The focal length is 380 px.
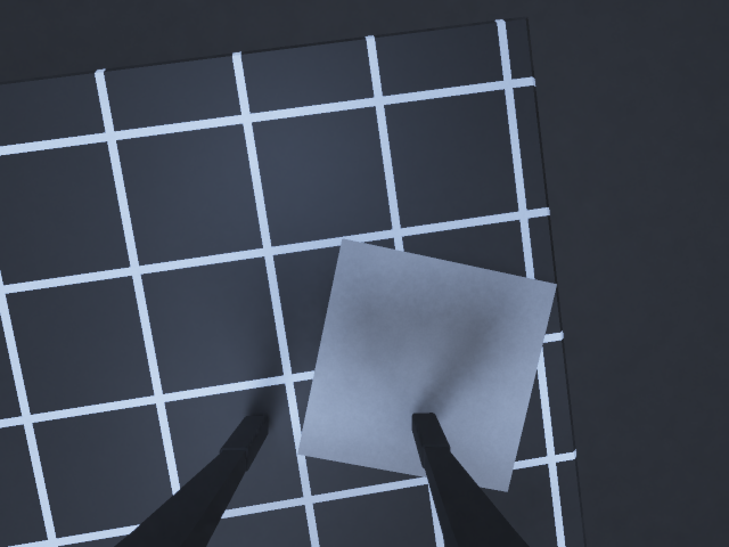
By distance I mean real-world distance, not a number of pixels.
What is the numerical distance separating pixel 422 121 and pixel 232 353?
11.0 centimetres

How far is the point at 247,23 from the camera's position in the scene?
0.898 meters

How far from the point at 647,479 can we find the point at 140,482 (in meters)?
1.299

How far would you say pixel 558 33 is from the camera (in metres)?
0.932

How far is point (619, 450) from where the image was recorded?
1.005 m

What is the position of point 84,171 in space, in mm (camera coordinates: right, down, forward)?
(-99, -36, 134)

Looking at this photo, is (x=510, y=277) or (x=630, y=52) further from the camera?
(x=630, y=52)

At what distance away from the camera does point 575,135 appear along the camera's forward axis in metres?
0.949

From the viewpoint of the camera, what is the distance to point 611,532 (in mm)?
1018

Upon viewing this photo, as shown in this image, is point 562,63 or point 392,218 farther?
point 562,63

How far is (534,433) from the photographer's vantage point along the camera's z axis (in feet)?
0.484

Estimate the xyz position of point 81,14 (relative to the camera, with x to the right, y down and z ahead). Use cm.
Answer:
(-65.7, -60.1, 88.0)

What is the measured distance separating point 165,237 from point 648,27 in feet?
4.155

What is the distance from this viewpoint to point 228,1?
893 mm

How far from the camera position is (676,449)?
1012mm

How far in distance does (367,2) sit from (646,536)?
1554mm

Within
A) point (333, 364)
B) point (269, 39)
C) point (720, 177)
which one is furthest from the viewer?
point (720, 177)
